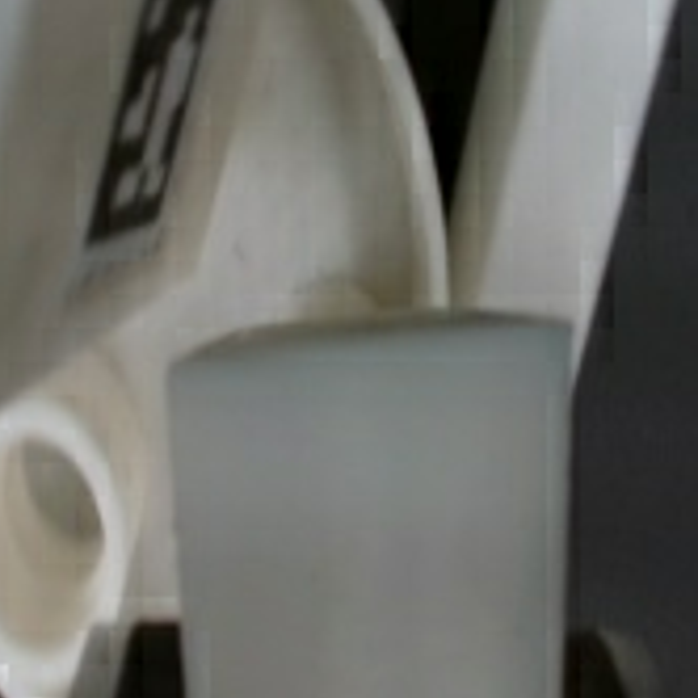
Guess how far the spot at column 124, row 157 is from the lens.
Its depth is about 7.8 cm.

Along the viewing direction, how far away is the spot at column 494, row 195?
Around 12.1 cm.

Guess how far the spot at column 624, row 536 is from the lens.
About 16.4 cm from the camera.

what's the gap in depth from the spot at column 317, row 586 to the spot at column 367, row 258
About 7.2 cm.

